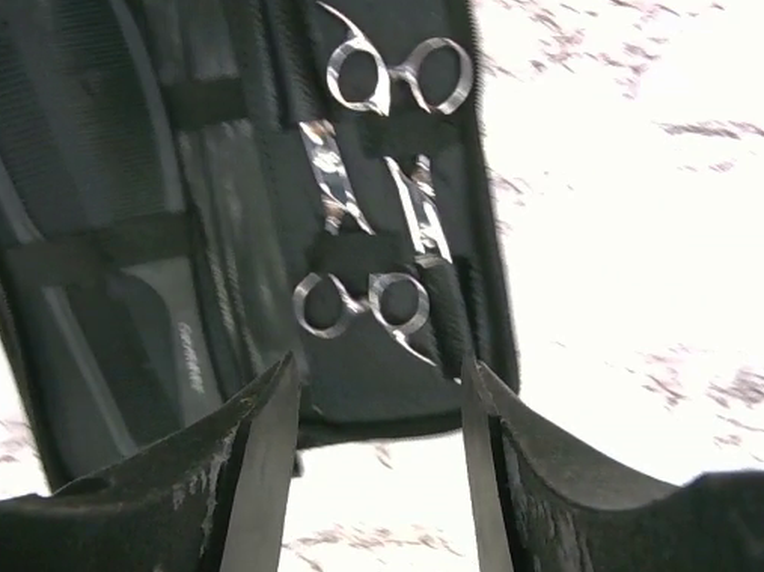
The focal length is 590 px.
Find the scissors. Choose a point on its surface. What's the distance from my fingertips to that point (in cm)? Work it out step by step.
Where the fingertips would meet: at (379, 376), depth ≈ 14.9 cm
Scissors: at (377, 103), depth ≈ 23.6 cm
Forward = object depth - fingertip depth = 23.6 - 14.9 = 8.7 cm
Right of the fingertips ≈ -0.4 cm
Down from the fingertips ≈ -9.8 cm
Distance = √(forward² + right² + down²) = √(8.7² + (-0.4)² + (-9.8)²) = 13.1 cm
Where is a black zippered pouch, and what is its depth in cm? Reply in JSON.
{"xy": [186, 212], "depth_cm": 24.6}
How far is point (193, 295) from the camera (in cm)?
25.2
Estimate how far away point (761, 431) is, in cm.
28.0
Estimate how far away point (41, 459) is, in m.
0.26
